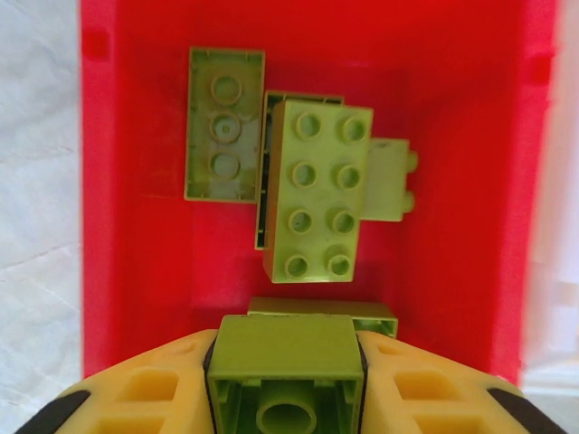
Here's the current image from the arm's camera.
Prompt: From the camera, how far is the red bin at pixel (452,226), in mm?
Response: 118

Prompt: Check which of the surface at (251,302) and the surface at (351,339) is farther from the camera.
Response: surface at (251,302)

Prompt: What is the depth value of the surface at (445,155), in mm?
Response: 124

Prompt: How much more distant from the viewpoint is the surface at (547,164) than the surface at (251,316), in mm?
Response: 83

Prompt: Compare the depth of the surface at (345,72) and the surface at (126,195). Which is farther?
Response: surface at (345,72)

